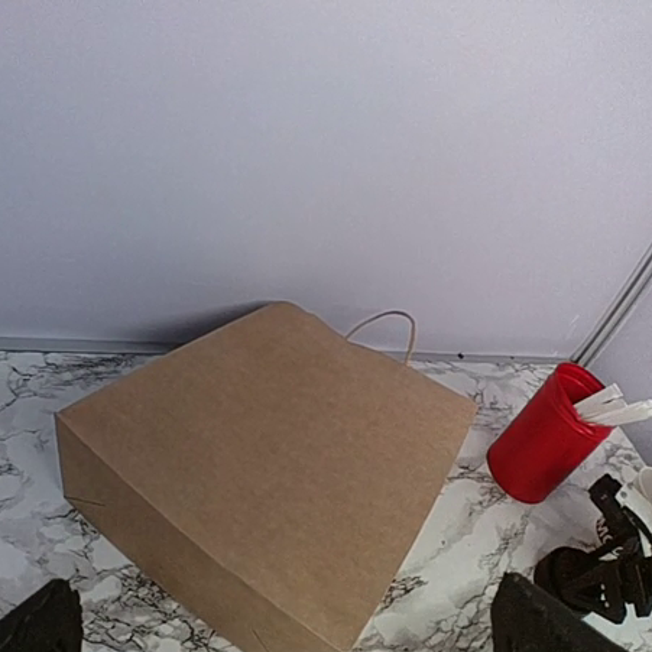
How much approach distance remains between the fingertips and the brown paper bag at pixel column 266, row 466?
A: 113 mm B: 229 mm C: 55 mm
B
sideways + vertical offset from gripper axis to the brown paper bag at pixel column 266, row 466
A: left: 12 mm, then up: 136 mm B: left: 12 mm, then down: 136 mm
B
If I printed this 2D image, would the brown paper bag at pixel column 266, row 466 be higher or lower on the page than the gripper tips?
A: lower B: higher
B
